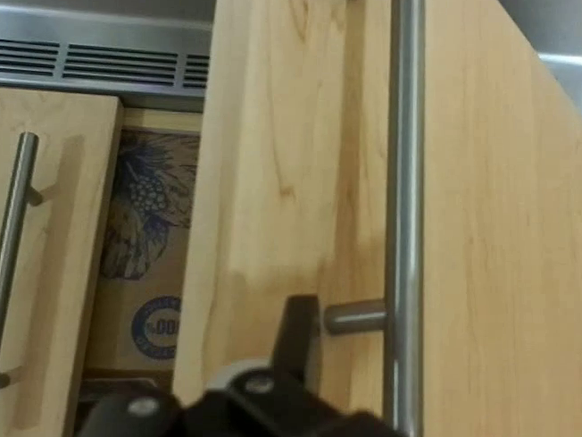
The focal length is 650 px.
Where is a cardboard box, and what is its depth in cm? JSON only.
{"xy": [134, 328], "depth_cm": 45.7}
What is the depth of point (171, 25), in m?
0.516
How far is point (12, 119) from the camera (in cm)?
47.4
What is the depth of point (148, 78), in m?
0.498
